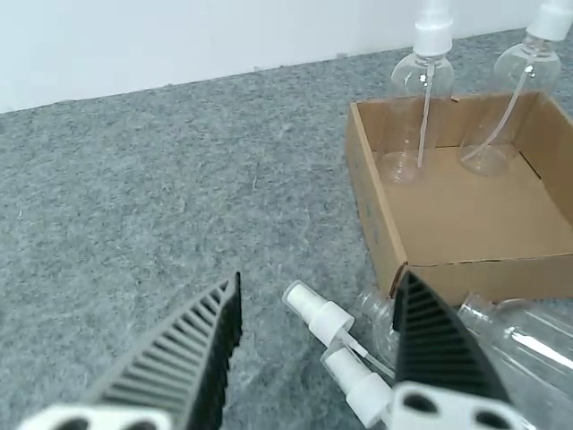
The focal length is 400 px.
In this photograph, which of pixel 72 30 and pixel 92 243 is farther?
pixel 72 30

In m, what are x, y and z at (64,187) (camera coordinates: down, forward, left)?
(-0.024, 0.334, 0.182)

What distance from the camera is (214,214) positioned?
1.010 ft

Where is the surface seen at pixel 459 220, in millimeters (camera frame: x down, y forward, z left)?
(2, 295, -127)

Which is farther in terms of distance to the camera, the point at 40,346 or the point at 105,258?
the point at 105,258

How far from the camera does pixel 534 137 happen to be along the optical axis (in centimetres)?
32.2

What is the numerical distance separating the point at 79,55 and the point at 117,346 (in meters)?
0.298

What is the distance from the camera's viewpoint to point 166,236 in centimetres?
29.6

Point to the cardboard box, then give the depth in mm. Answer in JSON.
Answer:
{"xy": [372, 196], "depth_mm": 257}

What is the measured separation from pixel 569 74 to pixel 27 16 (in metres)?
0.533

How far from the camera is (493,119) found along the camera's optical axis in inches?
12.56

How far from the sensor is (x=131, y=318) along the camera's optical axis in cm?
25.3

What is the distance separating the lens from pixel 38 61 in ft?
1.277

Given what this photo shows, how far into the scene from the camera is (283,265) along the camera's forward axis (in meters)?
0.274

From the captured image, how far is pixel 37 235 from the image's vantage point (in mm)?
301

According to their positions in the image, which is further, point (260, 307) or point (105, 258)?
point (105, 258)

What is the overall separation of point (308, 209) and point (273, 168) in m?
0.055

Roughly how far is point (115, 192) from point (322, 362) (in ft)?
0.701
